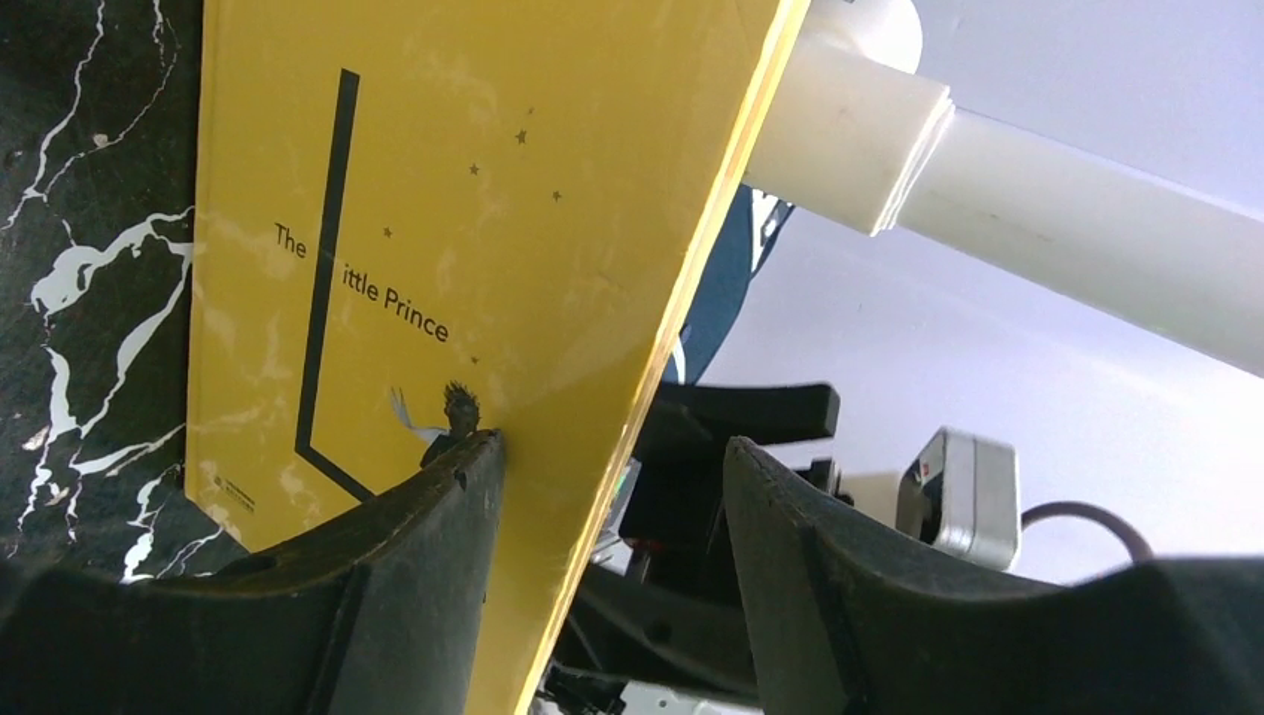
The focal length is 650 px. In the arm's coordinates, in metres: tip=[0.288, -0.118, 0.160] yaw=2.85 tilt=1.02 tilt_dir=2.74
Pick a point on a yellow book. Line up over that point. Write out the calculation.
Yellow book: at (471, 157)
Spot straight below the gripper: (206, 213)
Gap right in the picture ≈ 0.019 m
Gap up in the picture ≈ 0.048 m
Picture right, in the arm's axes = (cos(yaw), sin(yaw)) = (cos(2.85), sin(2.85)) = (-0.958, 0.287)
Picture up, in the arm's axes = (-sin(yaw), cos(yaw)) = (-0.287, -0.958)
Move = gap right × picture right + gap up × picture up = 0.019 × (-0.958, 0.287) + 0.048 × (-0.287, -0.958) = (-0.032, -0.041) m
Target = tip + move = (0.288, -0.118) + (-0.032, -0.041) = (0.256, -0.159) m
Length of the move = √((-0.032)² + (-0.041)²) = 0.052 m
Lined up already (within 0.02 m)? 0.052 ≥ 0.02, so no
